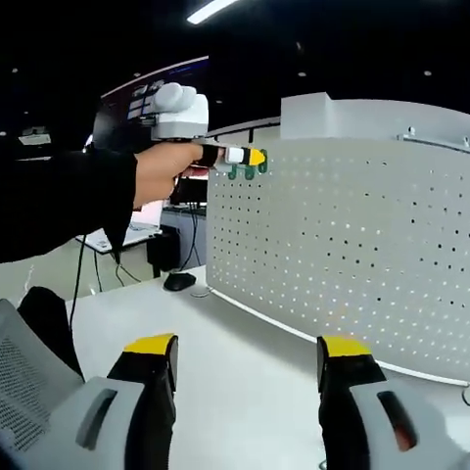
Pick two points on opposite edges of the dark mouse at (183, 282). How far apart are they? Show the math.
Physical span: about 8.8 cm
Endpoints: (164, 282), (195, 282)
Span in pixels = 195 - 164 = 31 px
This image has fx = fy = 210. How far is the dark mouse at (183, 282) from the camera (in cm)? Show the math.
Depth = focal length * physical span / span in pixels = 210 * 8.8 / 31 = 59.6 cm
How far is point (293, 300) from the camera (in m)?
0.38
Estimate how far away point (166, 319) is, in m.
0.40
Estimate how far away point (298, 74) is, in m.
2.02
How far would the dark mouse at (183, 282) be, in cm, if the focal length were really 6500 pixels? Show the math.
Depth = focal length * physical span / span in pixels = 6500 * 8.8 / 31 = 1845.2 cm
